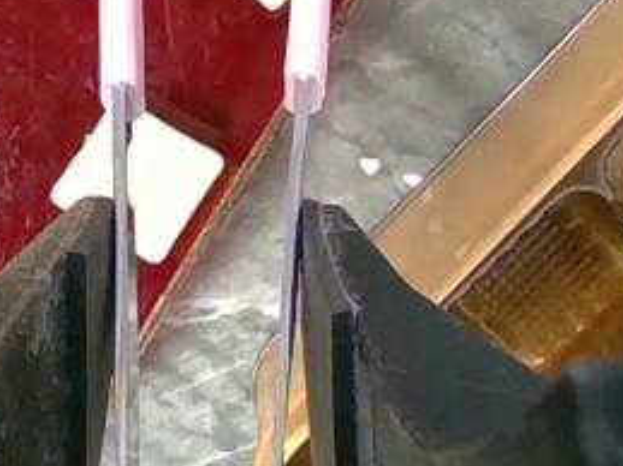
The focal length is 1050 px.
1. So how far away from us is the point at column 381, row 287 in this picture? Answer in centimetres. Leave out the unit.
10.9
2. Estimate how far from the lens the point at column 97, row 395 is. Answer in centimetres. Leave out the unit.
12.6
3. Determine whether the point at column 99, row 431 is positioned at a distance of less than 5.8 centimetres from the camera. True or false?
false
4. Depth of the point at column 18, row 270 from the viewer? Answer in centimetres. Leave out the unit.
11.7
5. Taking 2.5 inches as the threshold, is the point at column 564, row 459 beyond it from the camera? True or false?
false
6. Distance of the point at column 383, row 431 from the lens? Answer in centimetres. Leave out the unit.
7.1
